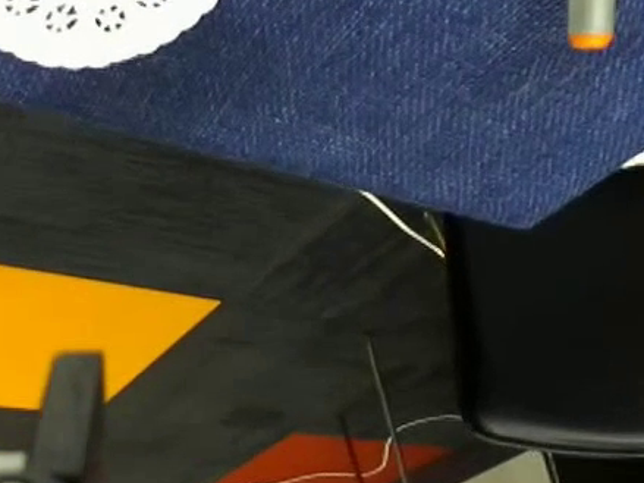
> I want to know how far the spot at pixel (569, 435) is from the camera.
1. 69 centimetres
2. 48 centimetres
1. 69 centimetres
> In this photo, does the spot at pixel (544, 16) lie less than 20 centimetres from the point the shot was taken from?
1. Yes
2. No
2. No
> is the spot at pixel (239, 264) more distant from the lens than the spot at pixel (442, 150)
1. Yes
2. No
1. Yes
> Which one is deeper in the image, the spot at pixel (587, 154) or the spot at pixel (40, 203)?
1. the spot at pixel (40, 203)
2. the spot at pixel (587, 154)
1. the spot at pixel (40, 203)
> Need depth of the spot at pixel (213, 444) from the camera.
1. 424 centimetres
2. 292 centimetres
2. 292 centimetres
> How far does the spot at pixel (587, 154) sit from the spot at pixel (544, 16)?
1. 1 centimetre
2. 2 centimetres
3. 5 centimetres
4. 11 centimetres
4. 11 centimetres
